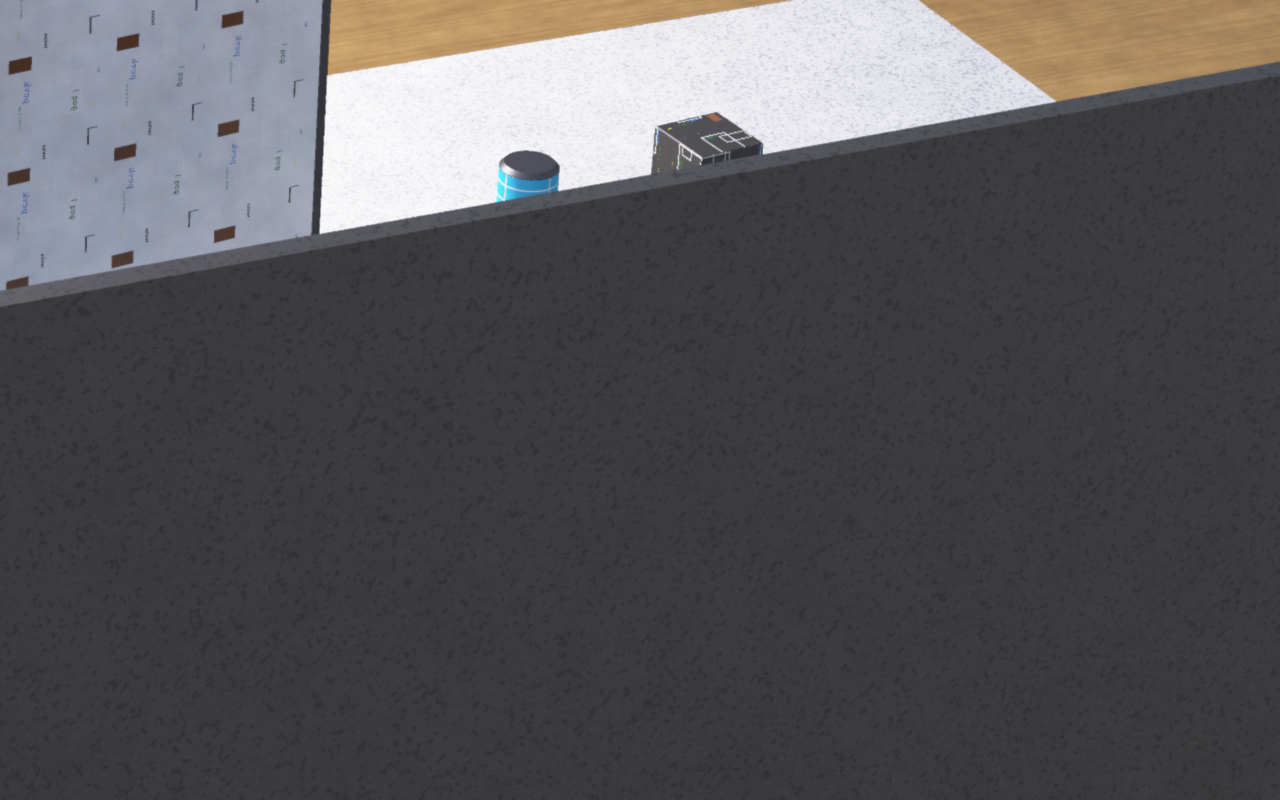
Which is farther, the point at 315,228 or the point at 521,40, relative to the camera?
the point at 521,40

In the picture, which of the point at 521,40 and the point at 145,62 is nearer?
the point at 145,62

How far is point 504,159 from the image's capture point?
3905 millimetres

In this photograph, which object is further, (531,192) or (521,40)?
(521,40)

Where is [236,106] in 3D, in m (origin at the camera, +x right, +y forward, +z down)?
(-0.323, 3.627, -0.235)

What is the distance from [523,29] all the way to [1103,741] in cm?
292.7

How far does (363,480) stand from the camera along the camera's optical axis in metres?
3.06

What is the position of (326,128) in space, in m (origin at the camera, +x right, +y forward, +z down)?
(-0.293, 4.238, -0.254)

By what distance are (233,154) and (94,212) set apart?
130mm

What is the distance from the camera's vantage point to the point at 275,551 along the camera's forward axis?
120.14 inches

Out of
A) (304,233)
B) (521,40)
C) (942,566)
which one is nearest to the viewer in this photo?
(942,566)

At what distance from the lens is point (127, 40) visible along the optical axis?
353.3cm

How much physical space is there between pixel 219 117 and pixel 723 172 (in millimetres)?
658

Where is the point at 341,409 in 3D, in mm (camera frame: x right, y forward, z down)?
(-199, 3023, 6)

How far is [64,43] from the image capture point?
3.50m

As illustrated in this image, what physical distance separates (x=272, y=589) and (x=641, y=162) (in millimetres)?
1238

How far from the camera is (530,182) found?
3885 millimetres

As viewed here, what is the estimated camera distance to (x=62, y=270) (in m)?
3.59

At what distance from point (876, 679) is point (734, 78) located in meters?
1.14

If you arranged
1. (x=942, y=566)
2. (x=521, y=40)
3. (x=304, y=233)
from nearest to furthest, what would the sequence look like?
(x=942, y=566) → (x=304, y=233) → (x=521, y=40)

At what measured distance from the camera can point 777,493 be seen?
3256 millimetres

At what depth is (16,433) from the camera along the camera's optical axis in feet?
9.52

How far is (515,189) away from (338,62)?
2.33 metres
